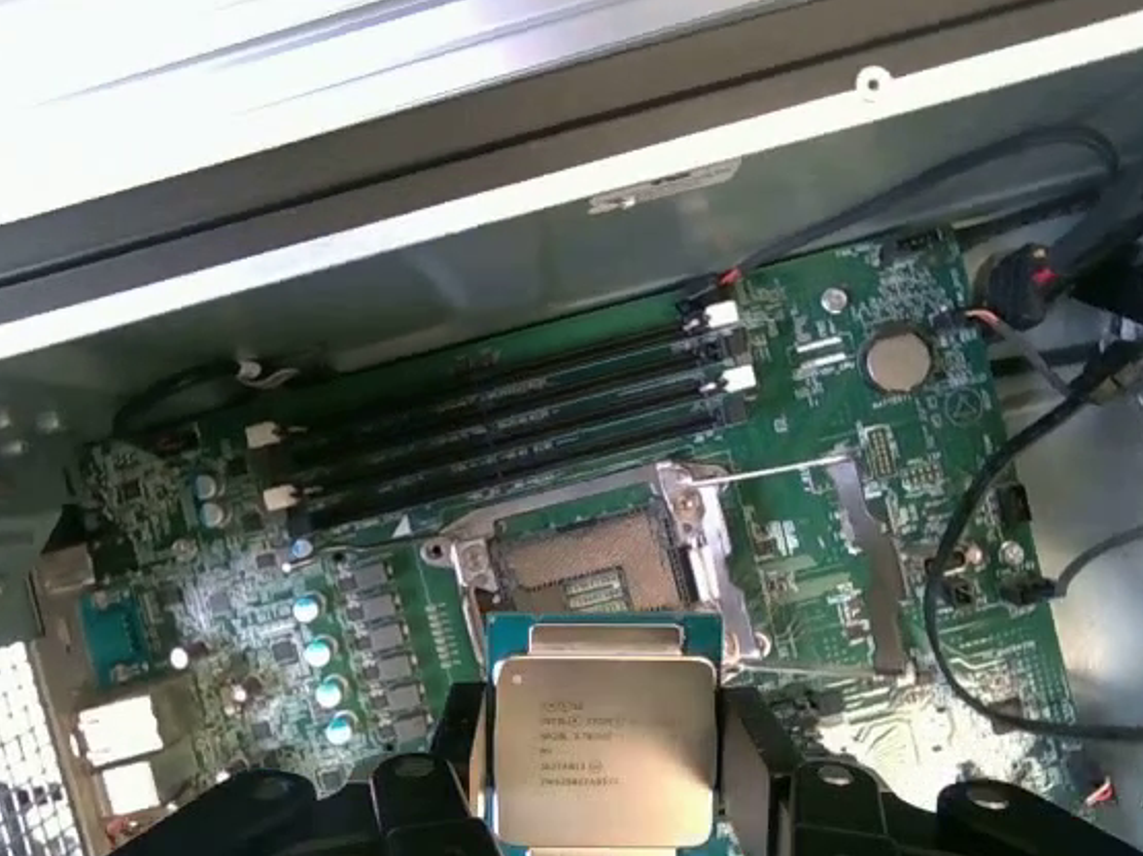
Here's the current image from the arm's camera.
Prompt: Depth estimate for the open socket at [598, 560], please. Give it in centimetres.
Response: 26.4

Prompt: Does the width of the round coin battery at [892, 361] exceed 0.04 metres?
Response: no

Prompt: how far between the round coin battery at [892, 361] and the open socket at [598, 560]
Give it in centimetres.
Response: 11.5

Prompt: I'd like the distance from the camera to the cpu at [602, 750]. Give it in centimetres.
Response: 13.6

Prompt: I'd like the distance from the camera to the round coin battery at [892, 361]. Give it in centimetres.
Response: 26.2

